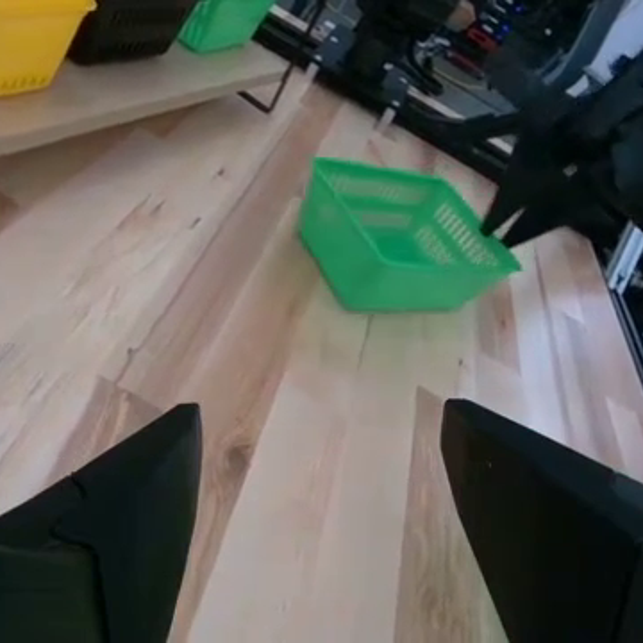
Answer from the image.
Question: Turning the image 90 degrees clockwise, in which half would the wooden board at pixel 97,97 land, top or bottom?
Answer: top

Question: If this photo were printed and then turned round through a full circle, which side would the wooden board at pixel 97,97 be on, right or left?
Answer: left

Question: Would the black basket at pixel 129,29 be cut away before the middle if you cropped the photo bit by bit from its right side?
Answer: no

